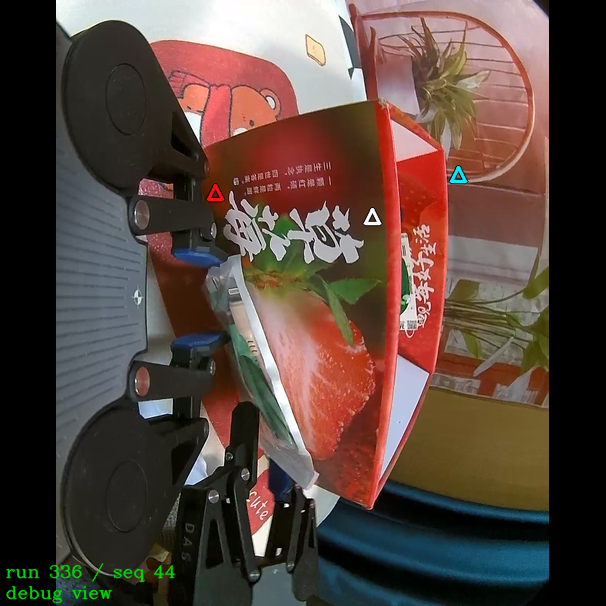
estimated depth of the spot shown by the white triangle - 10.8 centimeters
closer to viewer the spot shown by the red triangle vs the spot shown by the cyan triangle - the spot shown by the red triangle
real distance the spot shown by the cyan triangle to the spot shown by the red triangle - 49.2 centimeters
